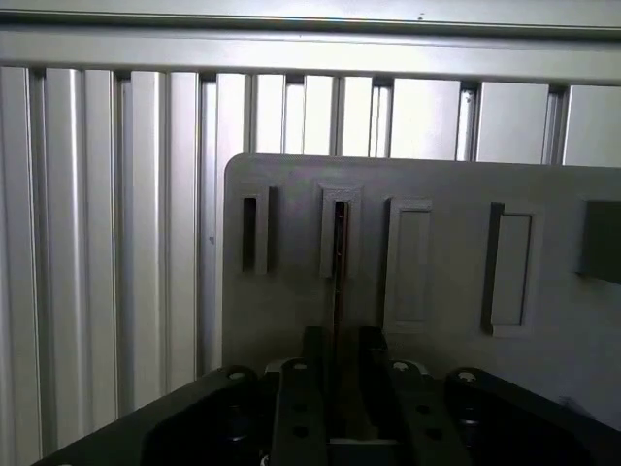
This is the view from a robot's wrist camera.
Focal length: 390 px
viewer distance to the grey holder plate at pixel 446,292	171 mm.
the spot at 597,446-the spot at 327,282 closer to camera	The spot at 597,446.
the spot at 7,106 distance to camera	177 mm.
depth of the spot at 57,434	193 mm.
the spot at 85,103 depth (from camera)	176 mm.
